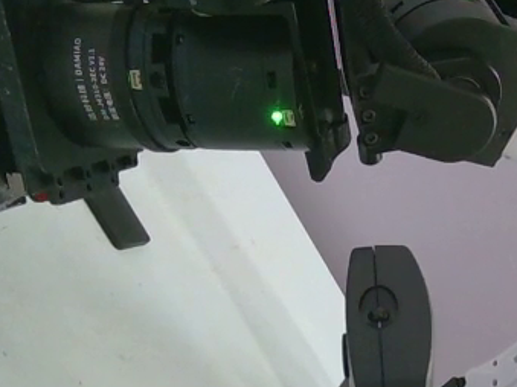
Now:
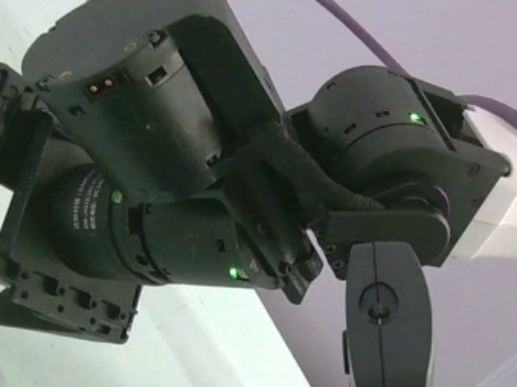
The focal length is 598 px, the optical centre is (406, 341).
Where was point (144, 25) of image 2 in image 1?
out of view
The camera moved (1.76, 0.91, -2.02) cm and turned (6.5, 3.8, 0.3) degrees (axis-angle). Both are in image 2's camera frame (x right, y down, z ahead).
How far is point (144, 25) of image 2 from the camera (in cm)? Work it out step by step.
Match in image 1: out of view, so can't triangulate
Depth ≈ 19.1 cm
